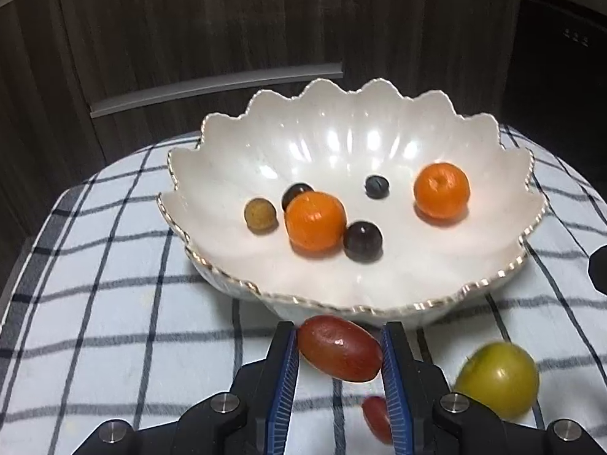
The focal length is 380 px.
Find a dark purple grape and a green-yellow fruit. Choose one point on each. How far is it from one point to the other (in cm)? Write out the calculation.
Dark purple grape: at (361, 238), depth ≈ 26.1 cm
Green-yellow fruit: at (498, 377), depth ≈ 16.7 cm
Difference in the image plane ≈ 9.4 cm
Depth difference = 26.1 - 16.7 = 9.4 cm
Straight-line distance = √(difference in the image plane² + depth difference²) = √(9.4² + 9.4²) = 13.3 cm
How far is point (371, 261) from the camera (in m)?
0.27
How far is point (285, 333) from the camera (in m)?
0.12
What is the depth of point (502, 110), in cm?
83.9
